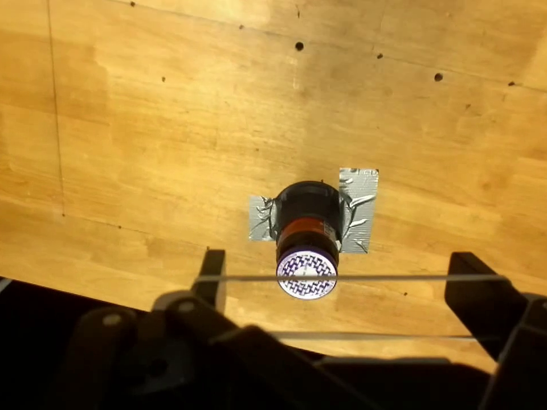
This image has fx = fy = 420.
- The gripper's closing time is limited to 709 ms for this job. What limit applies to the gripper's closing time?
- The gripper's closing time is limited to 709 ms.
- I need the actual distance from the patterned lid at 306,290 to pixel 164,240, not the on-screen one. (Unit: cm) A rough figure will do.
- approximately 25 cm
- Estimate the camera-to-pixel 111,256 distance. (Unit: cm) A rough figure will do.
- approximately 63 cm
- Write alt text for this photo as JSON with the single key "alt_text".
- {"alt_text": "A lidded container in a dark round holder taped to a wooden surface, with black gripper fingers at the bottom of the view."}
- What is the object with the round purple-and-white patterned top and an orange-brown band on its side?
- A jar or bottle with a lid
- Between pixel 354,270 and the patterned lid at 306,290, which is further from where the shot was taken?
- pixel 354,270
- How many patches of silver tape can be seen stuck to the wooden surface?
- Two
